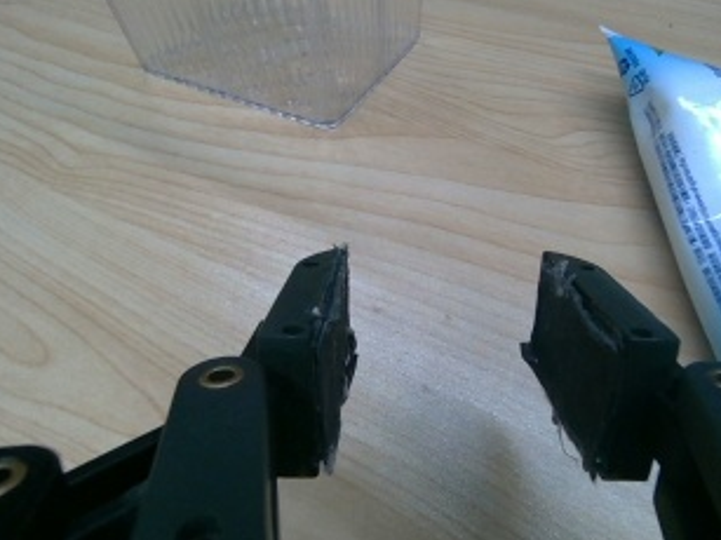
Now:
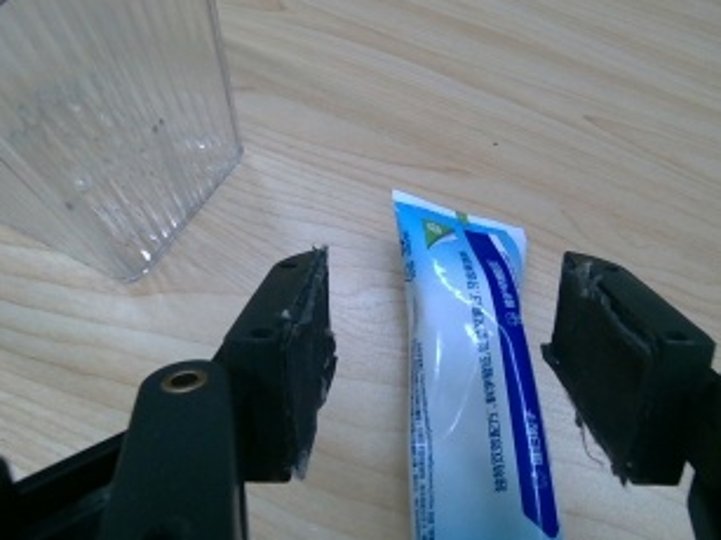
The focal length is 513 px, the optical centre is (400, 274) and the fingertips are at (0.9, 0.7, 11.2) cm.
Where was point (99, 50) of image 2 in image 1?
out of view
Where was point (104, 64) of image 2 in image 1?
out of view
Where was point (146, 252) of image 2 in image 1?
[340, 106]
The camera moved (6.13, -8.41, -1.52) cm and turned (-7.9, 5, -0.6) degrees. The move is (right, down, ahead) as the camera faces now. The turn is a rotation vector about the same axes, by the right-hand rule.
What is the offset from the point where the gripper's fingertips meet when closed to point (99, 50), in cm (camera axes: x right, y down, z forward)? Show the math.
Match in image 1: out of view, so can't triangulate
Depth by eye ~ 13.2 cm
Right of the camera = (x - centre x) * depth / focal length = (99 - 400) * 13.2 / 513 = -7.7 cm
Down from the camera = (y - centre y) * depth / focal length = (50 - 274) * 13.2 / 513 = -5.8 cm
From the fingertips = (right, down, depth) - fingertips = (-7.7, -5.8, 13.2) - (0.9, 0.7, 11.2) = (-8.6, -6.5, 2.0) cm
Between the fingers? no
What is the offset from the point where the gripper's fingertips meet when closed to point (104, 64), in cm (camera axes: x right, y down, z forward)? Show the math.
Match in image 1: out of view, so can't triangulate
Depth by eye ~ 13.5 cm
Right of the camera = (x - centre x) * depth / focal length = (104 - 400) * 13.5 / 513 = -7.8 cm
Down from the camera = (y - centre y) * depth / focal length = (64 - 274) * 13.5 / 513 = -5.5 cm
From the fingertips = (right, down, depth) - fingertips = (-7.8, -5.5, 13.5) - (0.9, 0.7, 11.2) = (-8.7, -6.2, 2.3) cm
Between the fingers? no
